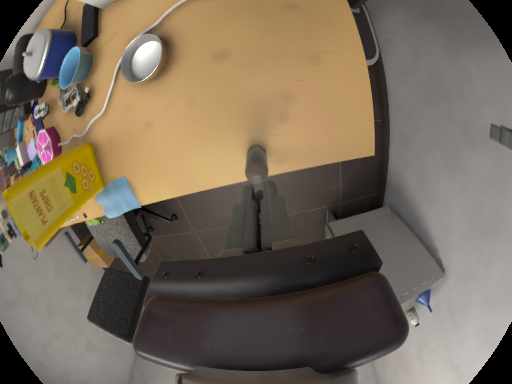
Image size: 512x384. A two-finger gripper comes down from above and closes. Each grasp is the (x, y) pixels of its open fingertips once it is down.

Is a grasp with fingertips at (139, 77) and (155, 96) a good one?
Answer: No

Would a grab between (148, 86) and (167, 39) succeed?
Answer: No

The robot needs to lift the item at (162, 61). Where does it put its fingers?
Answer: [[155, 61], [173, 65]]

